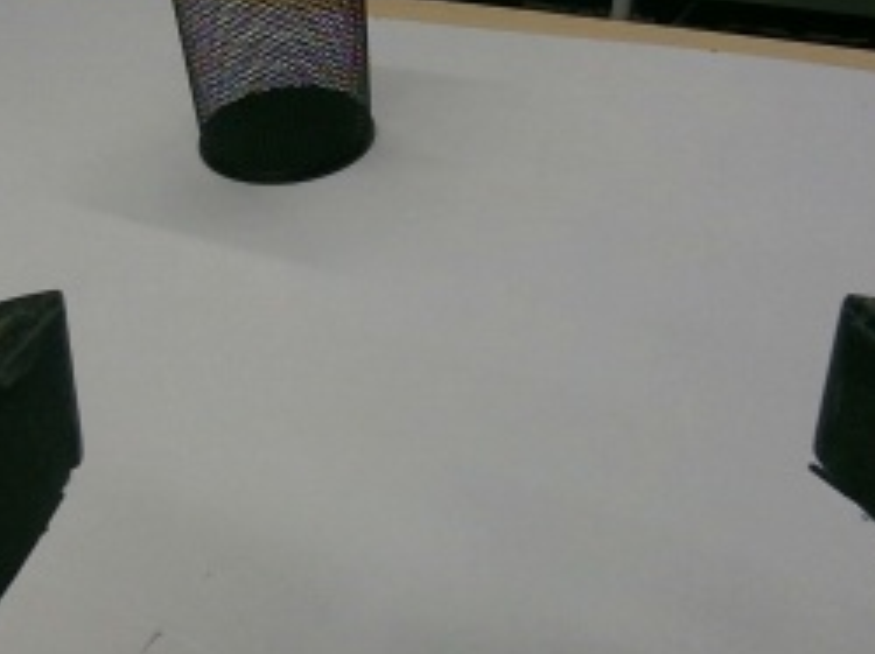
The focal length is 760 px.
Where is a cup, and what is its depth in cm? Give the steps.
Location: (309, 85)
Opposite edges: (183, 41), (365, 35)
Size in the image = sqrt((365 - 183)**2 + (41 - 35)**2) = 182 px
Real size ~ 7.4 cm
Distance = focal length * real size / size in the image = 760 * 7.4 / 182 = 30.9 cm
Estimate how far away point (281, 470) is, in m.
0.21
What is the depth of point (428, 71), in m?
0.41
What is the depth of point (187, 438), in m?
0.22
